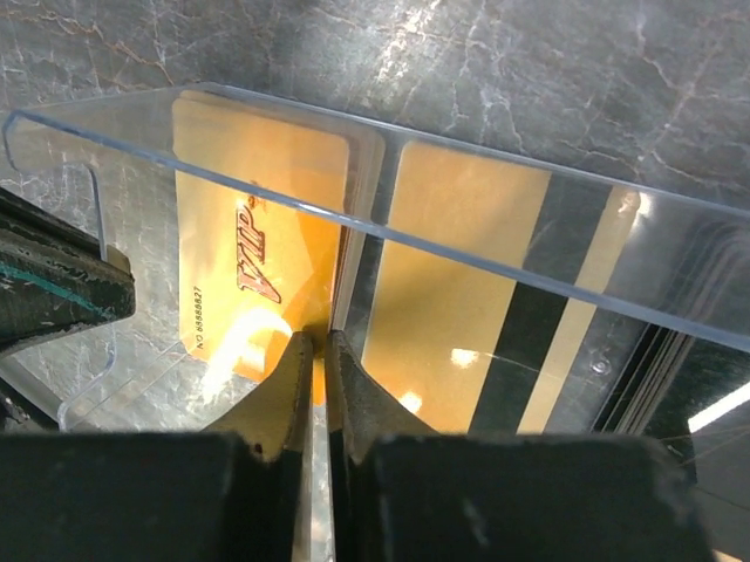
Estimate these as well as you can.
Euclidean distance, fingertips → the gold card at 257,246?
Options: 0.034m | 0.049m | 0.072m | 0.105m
0.034m

